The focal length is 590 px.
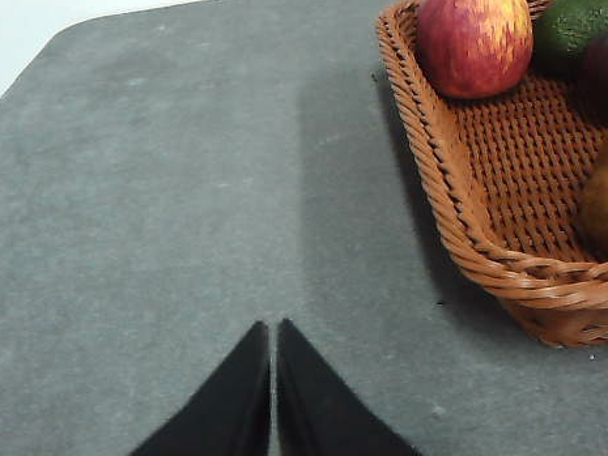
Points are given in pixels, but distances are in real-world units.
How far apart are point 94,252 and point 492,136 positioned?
9.56 inches

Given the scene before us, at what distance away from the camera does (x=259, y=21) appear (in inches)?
24.07

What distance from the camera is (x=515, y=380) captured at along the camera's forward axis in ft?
0.790

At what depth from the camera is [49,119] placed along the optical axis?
48.6cm

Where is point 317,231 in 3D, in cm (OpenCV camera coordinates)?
(0.7, 0.2, 32.6)

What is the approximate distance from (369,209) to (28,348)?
0.190 metres

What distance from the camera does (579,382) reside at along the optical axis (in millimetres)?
237

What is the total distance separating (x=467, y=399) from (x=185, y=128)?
0.953 ft

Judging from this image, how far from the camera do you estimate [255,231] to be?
1.093 ft

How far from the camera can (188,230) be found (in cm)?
34.2

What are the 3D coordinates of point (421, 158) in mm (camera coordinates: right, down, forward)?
(52, -31, 266)

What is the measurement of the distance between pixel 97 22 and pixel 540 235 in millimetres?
599

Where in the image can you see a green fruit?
(594, 16)

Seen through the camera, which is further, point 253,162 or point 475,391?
point 253,162

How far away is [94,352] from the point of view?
27.9cm

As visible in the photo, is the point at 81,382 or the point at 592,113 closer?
the point at 81,382

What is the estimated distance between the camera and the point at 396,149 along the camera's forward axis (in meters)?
0.381

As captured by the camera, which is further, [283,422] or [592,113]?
[592,113]
